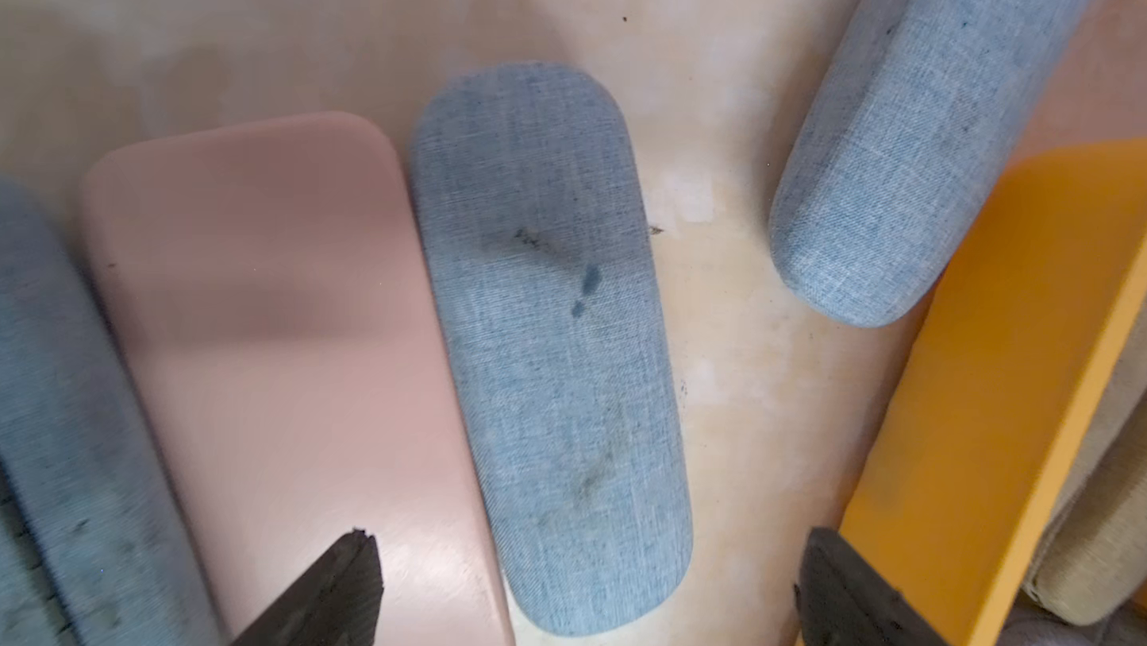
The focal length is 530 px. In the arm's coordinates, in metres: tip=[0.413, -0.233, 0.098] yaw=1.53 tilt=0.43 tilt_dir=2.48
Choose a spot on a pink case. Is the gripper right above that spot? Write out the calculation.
Pink case: pixel (252, 238)
Spot straight below the gripper: (529, 450)
Error right in the picture ~ -0.062 m
Error up in the picture ~ 0.054 m
Picture right, in the arm's axes = (cos(yaw), sin(yaw)) = (cos(1.53), sin(1.53)) = (0.041, 0.999)
Picture up, in the arm's axes = (-sin(yaw), cos(yaw)) = (-0.999, 0.041)
Move = error right * picture right + error up * picture up = -0.062 * (0.041, 0.999) + 0.054 * (-0.999, 0.041) = (-0.056, -0.060) m
Target = tip + move = (0.413, -0.233) + (-0.056, -0.060) = (0.357, -0.293) m
Distance to move = sqrt((-0.056)**2 + (-0.060)**2) = 0.082 m
Lined up (within 0.02 m)? 0.082 >= 0.02, so no
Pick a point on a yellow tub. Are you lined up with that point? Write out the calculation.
Yellow tub: pixel (1052, 268)
Spot straight below the gripper: (529, 450)
Error right in the picture ~ 0.156 m
Error up in the picture ~ 0.042 m
Picture right, in the arm's axes = (cos(yaw), sin(yaw)) = (cos(1.53), sin(1.53)) = (0.041, 0.999)
Picture up, in the arm's axes = (-sin(yaw), cos(yaw)) = (-0.999, 0.041)
Move = error right * picture right + error up * picture up = 0.156 * (0.041, 0.999) + 0.042 * (-0.999, 0.041) = (-0.036, 0.158) m
Target = tip + move = (0.413, -0.233) + (-0.036, 0.158) = (0.377, -0.075) m
Distance to move = sqrt((-0.036)**2 + 0.158**2) = 0.162 m
Lined up (within 0.02 m)? 0.162 >= 0.02, so no
